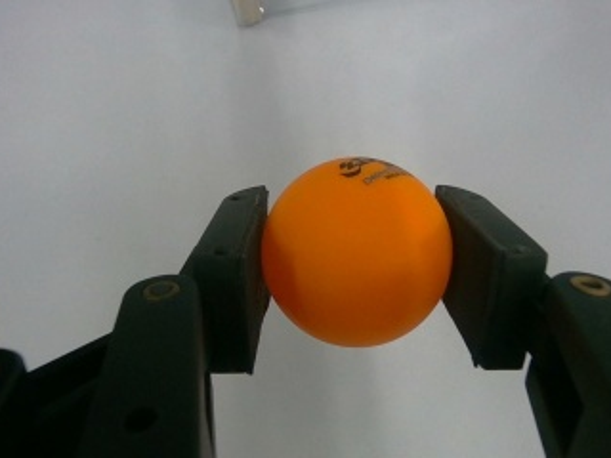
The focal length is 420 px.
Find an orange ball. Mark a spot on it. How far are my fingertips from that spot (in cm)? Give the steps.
Where the fingertips would meet: pixel (354, 252), depth ≈ 11.2 cm
Orange ball: pixel (358, 239), depth ≈ 8.5 cm
Ahead = object depth − fingertip depth = 8.5 − 11.2 = -2.7 cm
Right of the fingertips ≈ -0.1 cm
Down from the fingertips ≈ -0.4 cm
Straight-line distance = √(ahead² + right² + down²) = √((-2.7)² + (-0.1)² + (-0.4)²) = 2.7 cm
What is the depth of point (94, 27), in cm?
20.7
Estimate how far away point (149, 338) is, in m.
0.061
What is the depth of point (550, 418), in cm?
6.9
